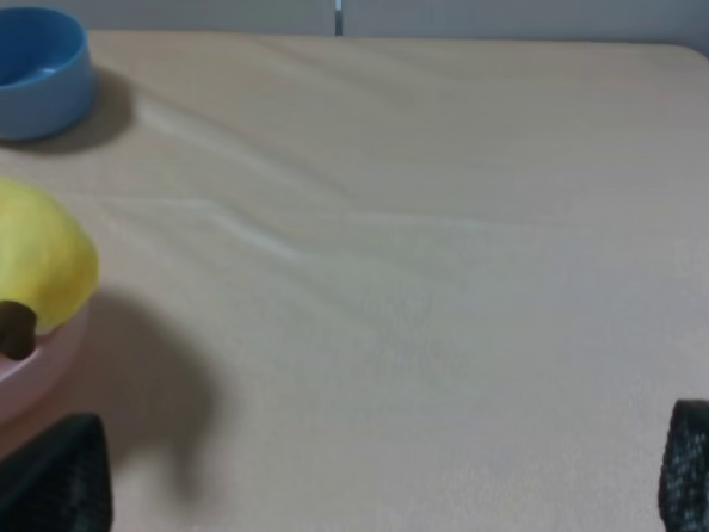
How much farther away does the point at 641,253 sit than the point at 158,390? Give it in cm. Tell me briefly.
The gap is 8.2 centimetres.

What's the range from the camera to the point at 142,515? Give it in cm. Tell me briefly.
37.7 centimetres, roughly.

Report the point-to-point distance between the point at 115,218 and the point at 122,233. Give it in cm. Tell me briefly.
I'd say 1.5 centimetres.

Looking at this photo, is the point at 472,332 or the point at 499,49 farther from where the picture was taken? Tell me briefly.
The point at 499,49 lies farther out.

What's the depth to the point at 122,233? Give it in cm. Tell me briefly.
Somewhere near 50.4 centimetres.

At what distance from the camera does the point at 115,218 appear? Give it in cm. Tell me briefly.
Somewhere near 51.3 centimetres.

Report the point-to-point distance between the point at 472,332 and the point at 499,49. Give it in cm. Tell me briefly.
Around 32.1 centimetres, point to point.

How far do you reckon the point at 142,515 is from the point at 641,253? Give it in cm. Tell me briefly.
approx 36.1 centimetres

